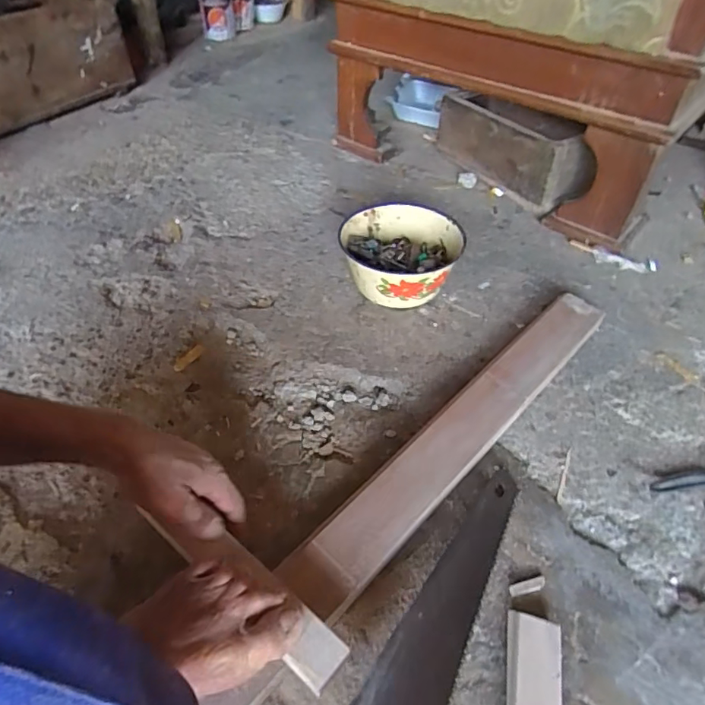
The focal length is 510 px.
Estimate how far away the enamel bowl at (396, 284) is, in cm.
78.5
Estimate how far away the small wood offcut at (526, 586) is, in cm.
48.8
